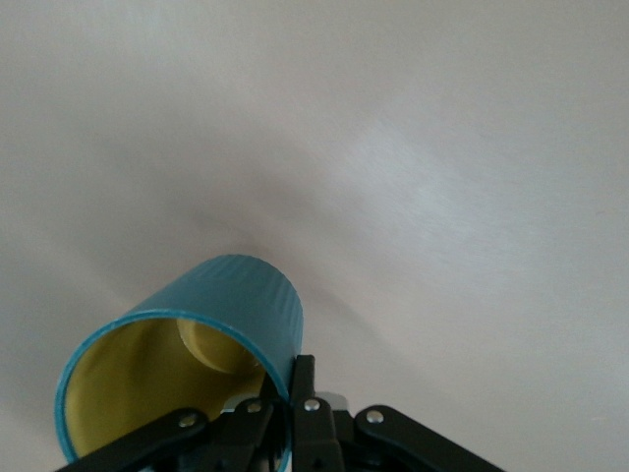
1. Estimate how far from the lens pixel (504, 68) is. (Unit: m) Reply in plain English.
It's roughly 0.239 m from the lens.
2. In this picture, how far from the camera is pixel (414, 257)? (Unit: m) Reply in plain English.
That's 0.260 m.
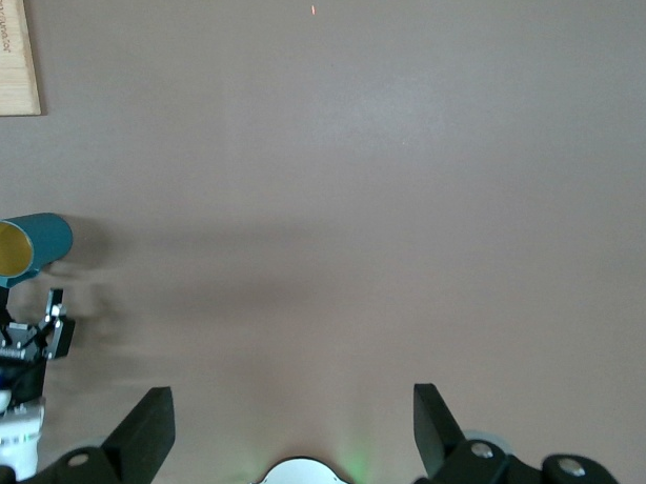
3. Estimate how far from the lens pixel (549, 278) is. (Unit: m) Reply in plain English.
It's roughly 0.659 m from the lens.
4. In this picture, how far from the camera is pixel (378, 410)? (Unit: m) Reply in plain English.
That's 0.711 m.
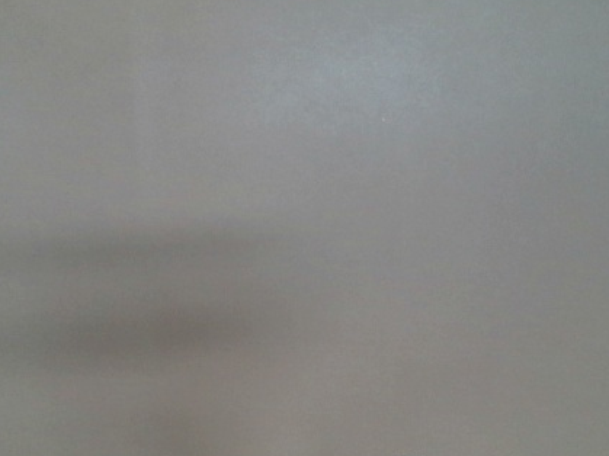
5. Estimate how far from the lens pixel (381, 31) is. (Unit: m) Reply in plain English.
It's roughly 0.604 m from the lens.
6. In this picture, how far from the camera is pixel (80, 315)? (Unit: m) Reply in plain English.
That's 0.635 m.
